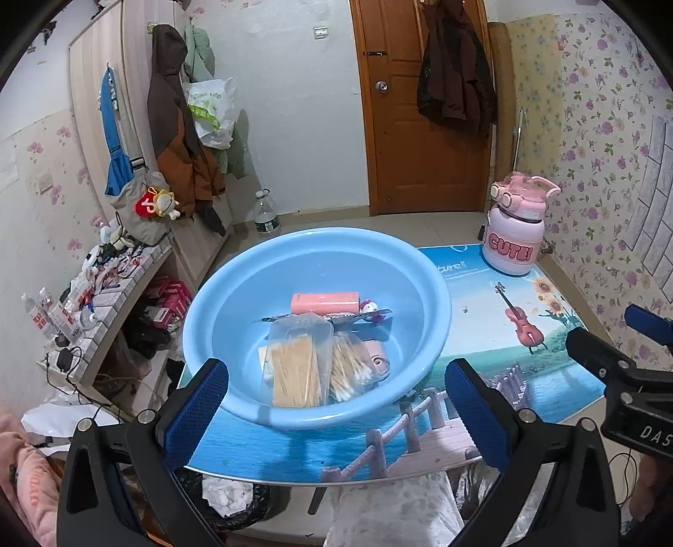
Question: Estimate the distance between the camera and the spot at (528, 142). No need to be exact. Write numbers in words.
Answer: one hundred six centimetres

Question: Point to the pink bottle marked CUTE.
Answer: (514, 227)

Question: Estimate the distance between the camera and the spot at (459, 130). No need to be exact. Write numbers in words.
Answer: one hundred thirty-one centimetres

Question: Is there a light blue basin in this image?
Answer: yes

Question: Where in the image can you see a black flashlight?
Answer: no black flashlight in view

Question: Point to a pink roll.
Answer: (325, 302)

